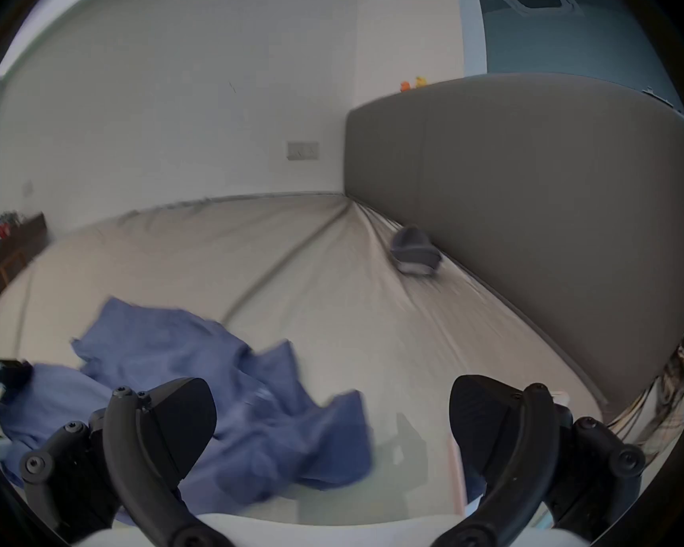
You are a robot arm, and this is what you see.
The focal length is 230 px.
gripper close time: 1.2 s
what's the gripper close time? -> The gripper close time is 1.2 s.
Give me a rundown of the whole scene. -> Two black gripper arms reach in over a bed with a wrinkled beige sheet, where a piece of crumpled cloth lies on the left. A padded headboard runs along the right side, with a small rounded fabric item lying near it. Behind the bed is a plain pale wall with an outlet plate.
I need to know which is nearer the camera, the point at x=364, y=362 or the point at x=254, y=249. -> point at x=364, y=362
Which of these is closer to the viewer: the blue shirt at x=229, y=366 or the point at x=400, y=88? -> blue shirt at x=229, y=366
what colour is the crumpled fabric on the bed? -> It's blue.
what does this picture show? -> A robot's-eye view of a bed with a rumpled garment on it, with dark gripper parts in the foreground.
